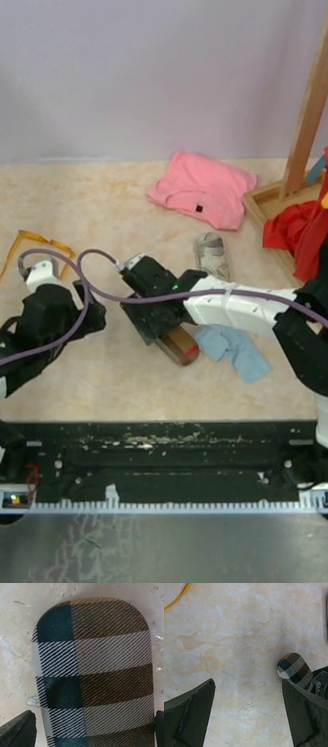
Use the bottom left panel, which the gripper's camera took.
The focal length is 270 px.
The range from the camera to the brown plaid case located at <93, 718> is 13.3 cm.
The range from the camera to the spot at <139, 601> is 15.3 cm.
The range from the camera to the spot at <25, 666> is 16.8 cm.
The range from the camera to the spot at <68, 664> is 12.7 cm.
The range from the camera to the spot at <145, 635> is 13.0 cm.
The range from the camera to the spot at <144, 713> is 13.7 cm.
